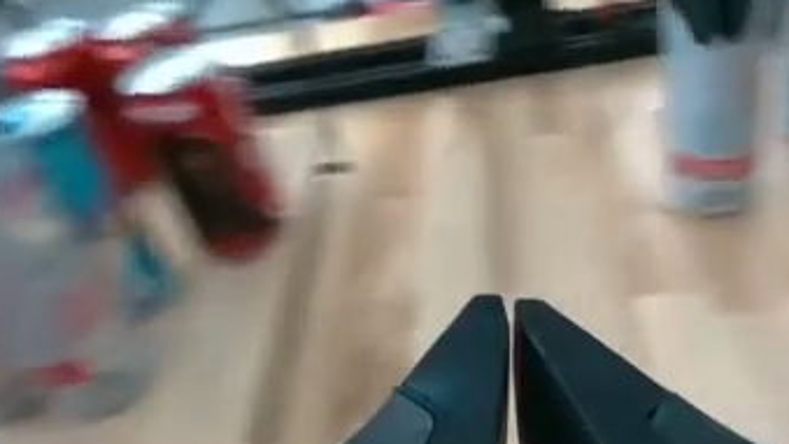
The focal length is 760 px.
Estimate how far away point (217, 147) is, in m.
0.427
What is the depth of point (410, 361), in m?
0.444
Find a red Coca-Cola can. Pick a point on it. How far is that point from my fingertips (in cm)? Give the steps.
Where the fingertips would meet: pixel (509, 329), depth ≈ 11.0 cm
Red Coca-Cola can: pixel (187, 105), depth ≈ 40.9 cm
Forward = object depth - fingertip depth = 40.9 - 11.0 = 29.9 cm
Right of the fingertips ≈ -14.7 cm
Down from the fingertips ≈ -6.9 cm
Distance = √(forward² + right² + down²) = √(29.9² + (-14.7)² + (-6.9)²) = 34.0 cm
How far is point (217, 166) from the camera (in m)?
0.432
